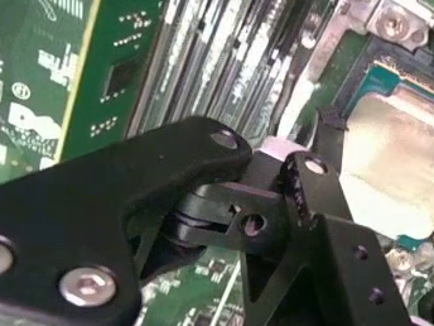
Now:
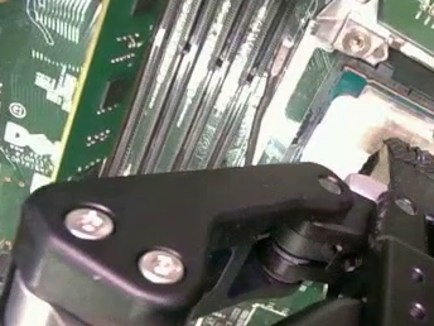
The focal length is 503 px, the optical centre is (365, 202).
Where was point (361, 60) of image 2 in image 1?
[397, 44]
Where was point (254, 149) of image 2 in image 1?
hidden
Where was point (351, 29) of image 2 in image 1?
[387, 9]
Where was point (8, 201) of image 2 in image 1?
hidden
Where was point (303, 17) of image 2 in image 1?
out of view
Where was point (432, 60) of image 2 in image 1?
out of view
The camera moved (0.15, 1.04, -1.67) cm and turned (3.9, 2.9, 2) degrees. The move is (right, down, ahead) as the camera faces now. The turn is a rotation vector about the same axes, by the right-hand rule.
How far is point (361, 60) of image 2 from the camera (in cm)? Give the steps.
Same point in image 1: (397, 44)
Lens distortion: small
With the camera's turn undone = (397, 44) rotated by (-3.9, -2.9, -2) degrees = (366, 81)
Disparity in y = 81 - 60 = 21 px
Pixels from centre = 81 - 202 = -121 px
Depth = (focal length * move down - pixels from centre * move ahead) / disparity = (503 * 1.04 - (-121) * (-1.67)) / 21 = (523.12 - 202.07) / 21 = 321.05 / 21 = 15.3 cm
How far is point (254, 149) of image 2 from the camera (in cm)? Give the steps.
Same point in image 1: hidden, so can't triangulate
Estimated depth: about 17.3 cm
